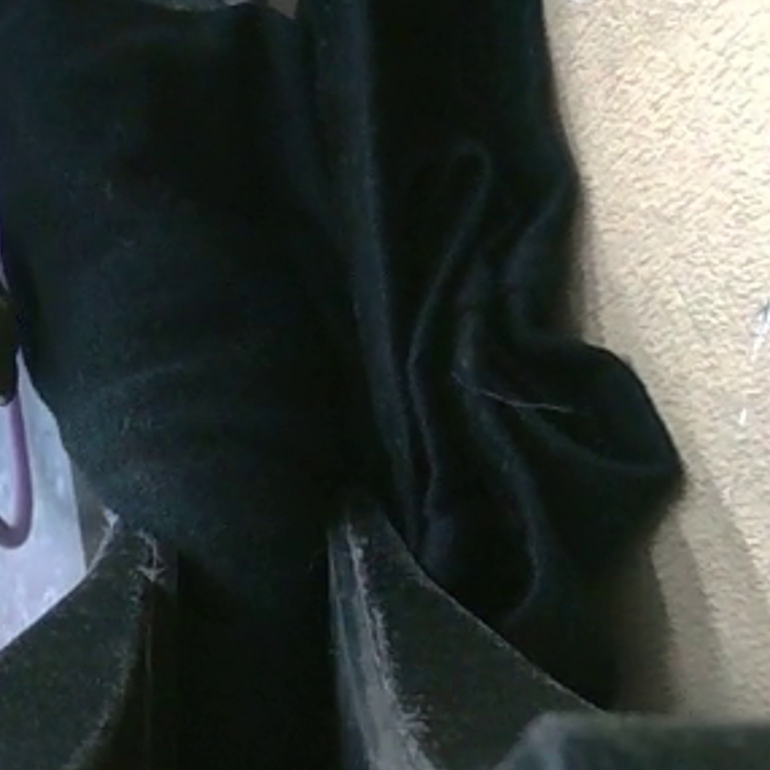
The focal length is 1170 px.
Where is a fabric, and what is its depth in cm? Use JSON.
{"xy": [286, 179], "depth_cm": 13.9}
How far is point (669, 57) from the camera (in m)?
0.108
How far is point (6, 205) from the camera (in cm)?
14.5
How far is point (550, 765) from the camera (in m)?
0.035
